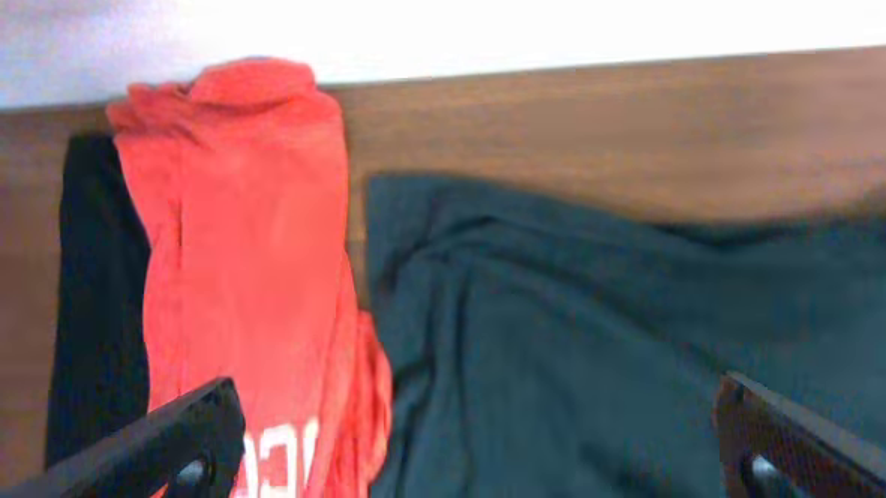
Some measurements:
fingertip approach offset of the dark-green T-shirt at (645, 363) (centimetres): 22.6
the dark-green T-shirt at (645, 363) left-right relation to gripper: right
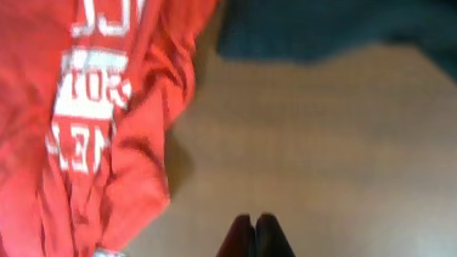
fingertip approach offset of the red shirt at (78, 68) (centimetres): 24.3
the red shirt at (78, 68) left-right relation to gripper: left
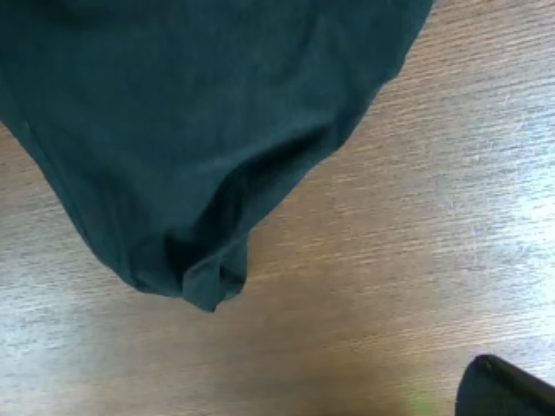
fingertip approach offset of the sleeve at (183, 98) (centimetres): 16.9
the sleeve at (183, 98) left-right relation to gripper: left
